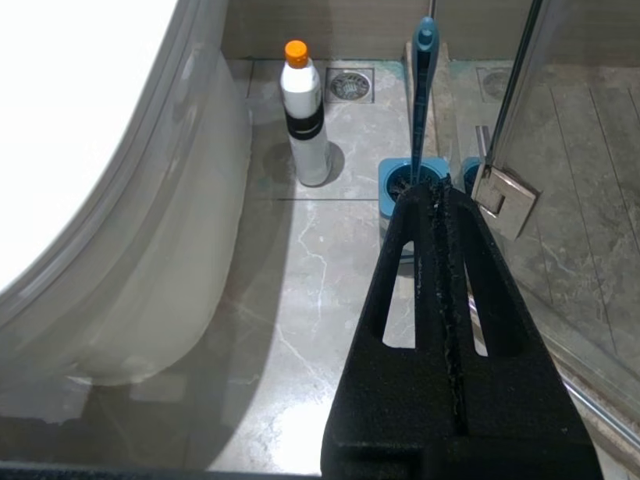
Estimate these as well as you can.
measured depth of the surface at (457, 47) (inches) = 32.2
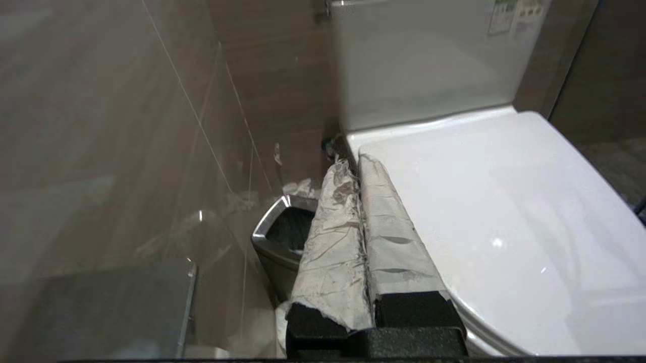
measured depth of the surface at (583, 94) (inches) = 36.5
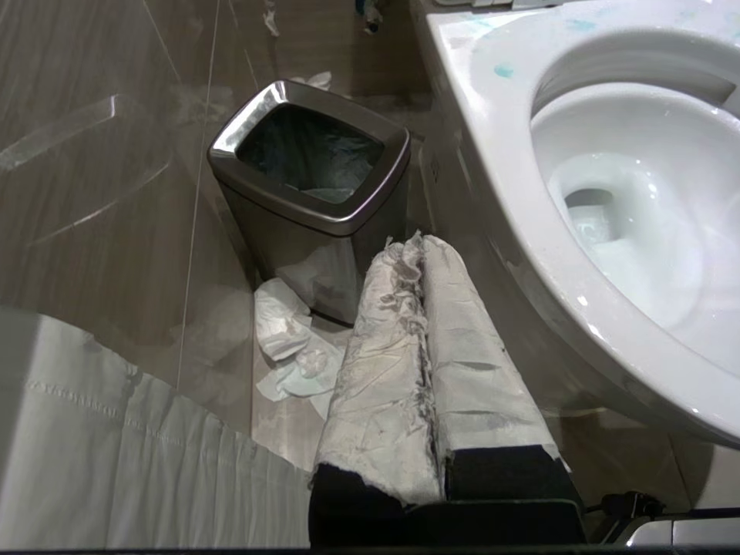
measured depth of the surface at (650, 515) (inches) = 19.1
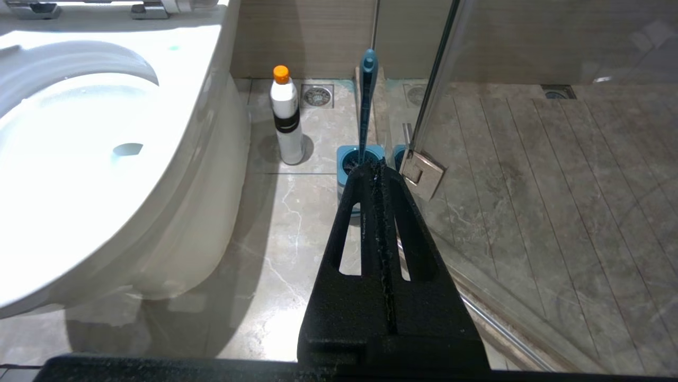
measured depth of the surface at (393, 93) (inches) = 33.9
